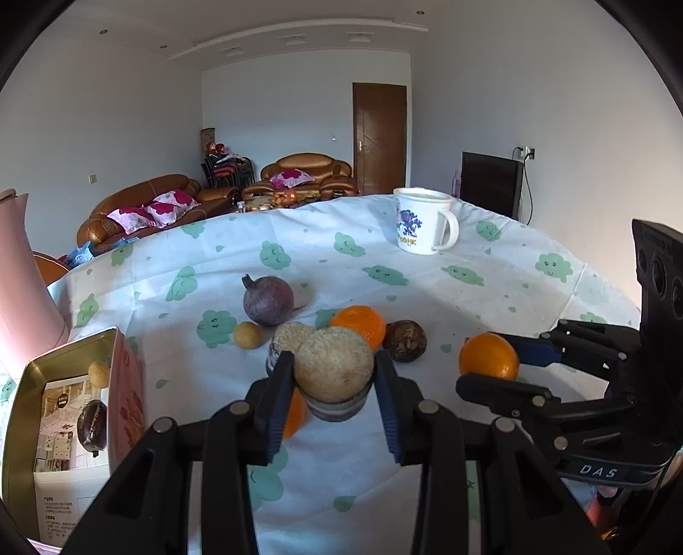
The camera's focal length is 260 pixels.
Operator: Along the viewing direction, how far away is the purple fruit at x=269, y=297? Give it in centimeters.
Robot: Looks like 23.7 cm.
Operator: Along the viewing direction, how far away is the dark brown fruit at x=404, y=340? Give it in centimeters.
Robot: Looks like 20.8 cm.
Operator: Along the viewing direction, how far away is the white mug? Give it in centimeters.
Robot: Looks like 36.5 cm.
